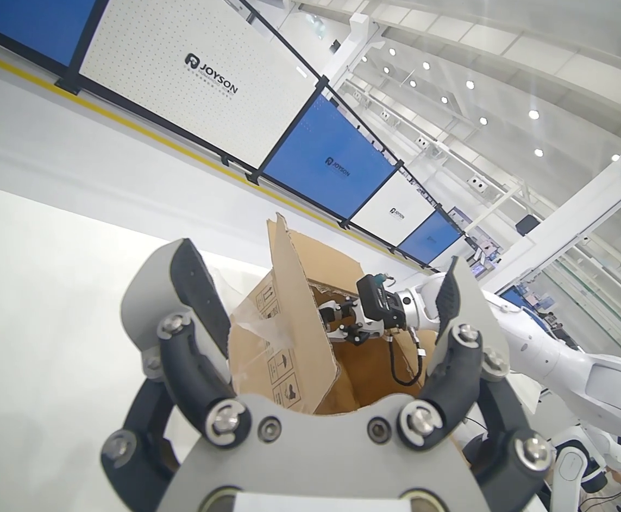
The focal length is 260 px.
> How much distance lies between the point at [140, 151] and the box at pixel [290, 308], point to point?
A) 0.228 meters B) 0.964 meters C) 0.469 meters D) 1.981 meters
D
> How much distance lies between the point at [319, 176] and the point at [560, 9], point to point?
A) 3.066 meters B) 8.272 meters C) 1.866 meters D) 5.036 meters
D
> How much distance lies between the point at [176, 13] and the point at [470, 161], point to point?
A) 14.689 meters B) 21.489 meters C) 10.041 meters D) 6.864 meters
D
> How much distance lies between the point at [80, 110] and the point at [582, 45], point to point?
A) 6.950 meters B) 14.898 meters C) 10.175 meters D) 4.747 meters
A
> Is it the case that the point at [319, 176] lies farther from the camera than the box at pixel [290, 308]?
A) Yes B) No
A
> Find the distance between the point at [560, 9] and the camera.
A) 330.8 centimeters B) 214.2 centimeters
A
